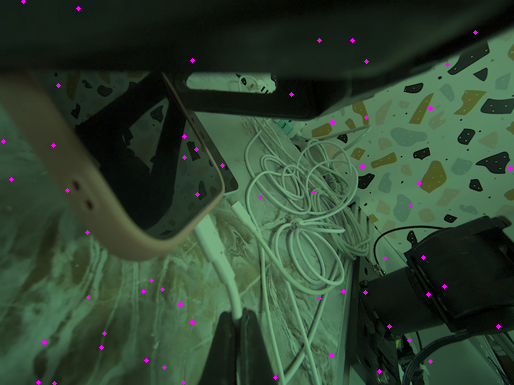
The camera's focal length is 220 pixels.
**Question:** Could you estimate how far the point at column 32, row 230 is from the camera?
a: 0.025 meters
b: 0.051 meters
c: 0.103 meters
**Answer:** c

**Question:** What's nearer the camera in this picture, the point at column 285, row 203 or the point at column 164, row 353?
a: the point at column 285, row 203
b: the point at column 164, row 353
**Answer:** b

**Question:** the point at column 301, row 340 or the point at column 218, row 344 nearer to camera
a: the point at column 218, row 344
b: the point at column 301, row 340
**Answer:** a

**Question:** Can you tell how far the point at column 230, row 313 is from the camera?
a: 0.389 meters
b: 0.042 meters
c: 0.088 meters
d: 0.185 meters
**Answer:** c

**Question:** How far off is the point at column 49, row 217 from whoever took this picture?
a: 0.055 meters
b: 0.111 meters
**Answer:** b

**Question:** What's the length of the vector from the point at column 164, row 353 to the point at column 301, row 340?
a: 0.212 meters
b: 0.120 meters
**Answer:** b

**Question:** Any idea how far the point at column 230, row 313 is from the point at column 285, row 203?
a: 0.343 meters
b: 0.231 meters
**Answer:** b

